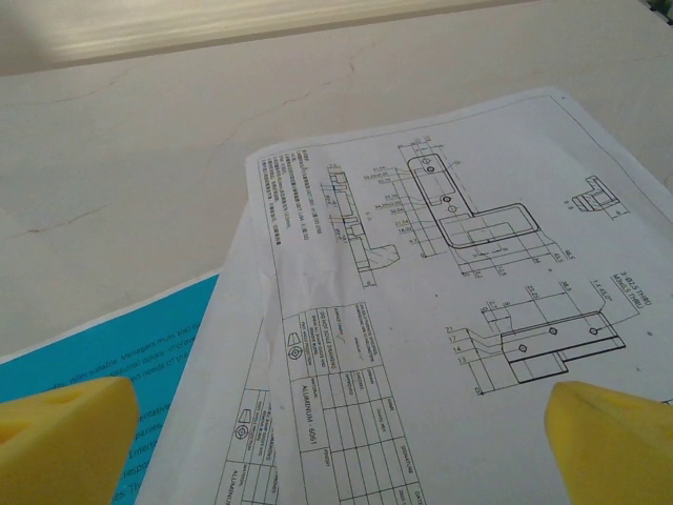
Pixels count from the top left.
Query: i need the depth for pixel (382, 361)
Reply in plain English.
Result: The estimated depth of pixel (382, 361) from the camera is 169 millimeters.
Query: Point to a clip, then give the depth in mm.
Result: I can't find the clip in this picture.
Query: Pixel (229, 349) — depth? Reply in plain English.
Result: The range from the camera to pixel (229, 349) is 182 millimeters.
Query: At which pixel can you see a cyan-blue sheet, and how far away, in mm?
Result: (96, 363), 186 millimeters
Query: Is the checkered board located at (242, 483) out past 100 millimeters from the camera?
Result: This photo doesn't show any checkered board.
